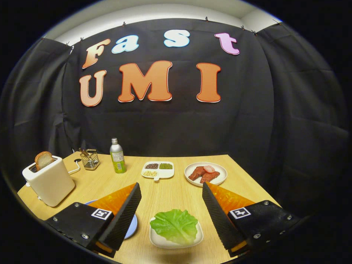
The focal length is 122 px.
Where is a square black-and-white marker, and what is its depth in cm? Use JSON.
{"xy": [101, 213], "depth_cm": 6.1}
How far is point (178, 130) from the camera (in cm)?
77.6
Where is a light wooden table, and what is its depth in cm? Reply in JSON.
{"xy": [169, 191], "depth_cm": 42.4}
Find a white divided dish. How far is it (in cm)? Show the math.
Pixel: (158, 170)
Edge pixels: (141, 171), (174, 171)
Size in pixels = 174 - 141 = 33 px
Physical size ≈ 15.7 cm
Distance from the camera = focal length · physical size / size in pixels = 122 · 15.7 / 33 = 58.0 cm
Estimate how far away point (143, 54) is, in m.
0.638
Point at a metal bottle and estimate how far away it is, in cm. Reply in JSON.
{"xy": [118, 155], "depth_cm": 51.5}
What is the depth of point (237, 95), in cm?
67.8
